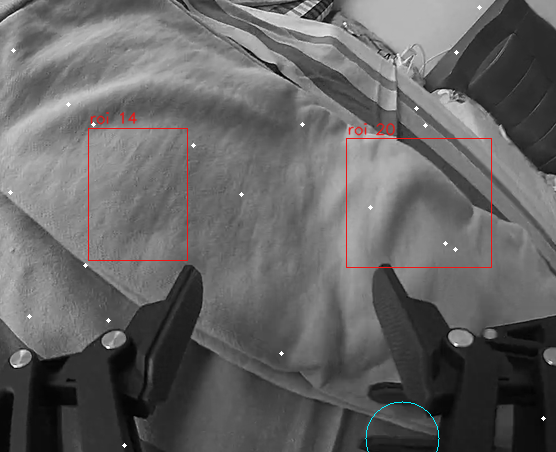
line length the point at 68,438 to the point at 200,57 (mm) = 233
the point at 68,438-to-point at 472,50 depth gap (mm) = 1116
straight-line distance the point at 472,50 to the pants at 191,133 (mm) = 1574
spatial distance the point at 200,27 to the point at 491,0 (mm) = 1629
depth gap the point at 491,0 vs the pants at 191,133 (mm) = 920
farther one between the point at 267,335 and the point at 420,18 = point at 420,18
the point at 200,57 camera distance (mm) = 208
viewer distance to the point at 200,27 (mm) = 223
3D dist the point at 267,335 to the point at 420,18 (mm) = 1655
